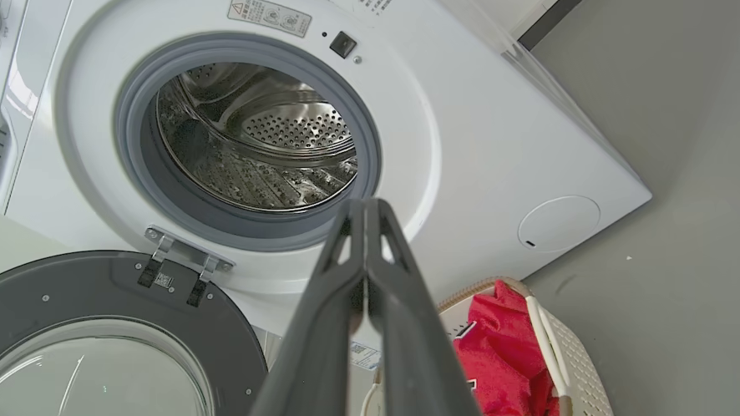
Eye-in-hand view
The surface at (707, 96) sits 59.5 centimeters from the camera.
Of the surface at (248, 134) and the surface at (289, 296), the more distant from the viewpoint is the surface at (248, 134).
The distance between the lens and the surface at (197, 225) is 61.6 centimeters.
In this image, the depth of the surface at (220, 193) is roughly 68.3 centimeters.
